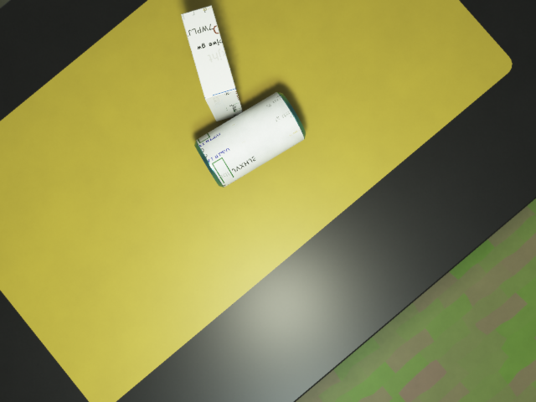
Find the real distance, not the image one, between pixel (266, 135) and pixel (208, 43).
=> 5.1 inches.
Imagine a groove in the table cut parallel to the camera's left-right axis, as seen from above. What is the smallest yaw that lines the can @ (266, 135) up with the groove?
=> 31 deg.
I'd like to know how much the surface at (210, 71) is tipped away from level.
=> 0 deg.
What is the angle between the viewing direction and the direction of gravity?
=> 5 deg.
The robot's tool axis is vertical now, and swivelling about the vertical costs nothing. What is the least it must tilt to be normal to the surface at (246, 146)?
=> 17 deg.
